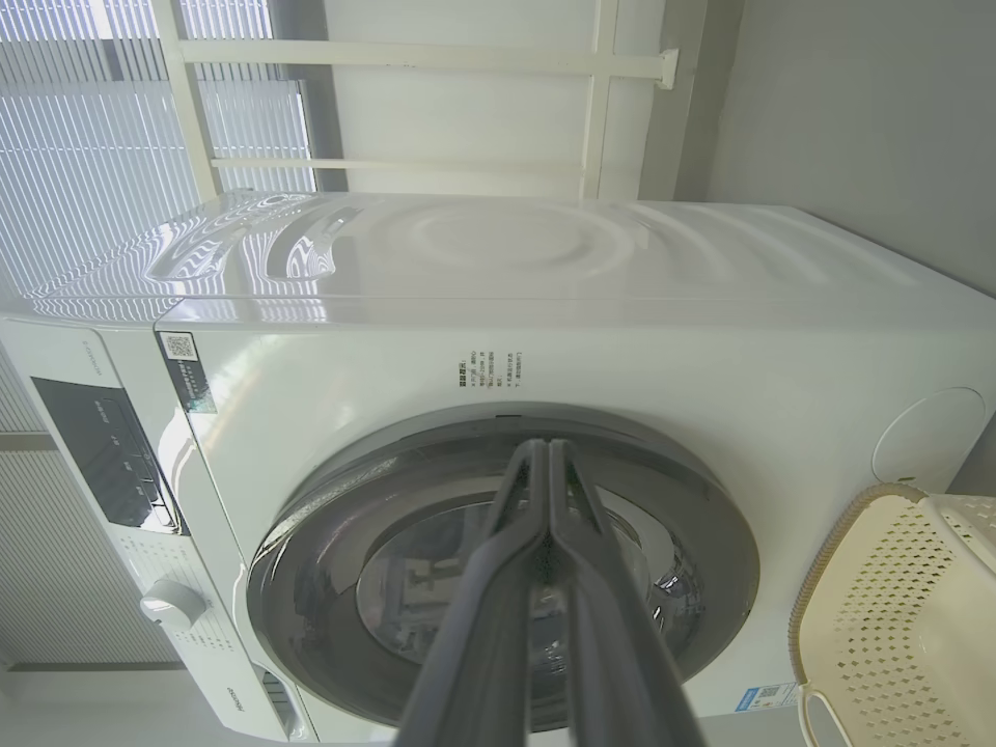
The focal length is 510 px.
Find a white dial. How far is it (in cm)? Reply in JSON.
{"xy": [172, 605], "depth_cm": 47.9}
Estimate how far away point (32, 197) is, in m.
1.23
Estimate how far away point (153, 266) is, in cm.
41.6
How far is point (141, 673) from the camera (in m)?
2.28
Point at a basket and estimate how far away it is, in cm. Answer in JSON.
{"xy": [978, 639], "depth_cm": 48.1}
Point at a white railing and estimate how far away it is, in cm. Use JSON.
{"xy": [597, 63], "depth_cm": 106.3}
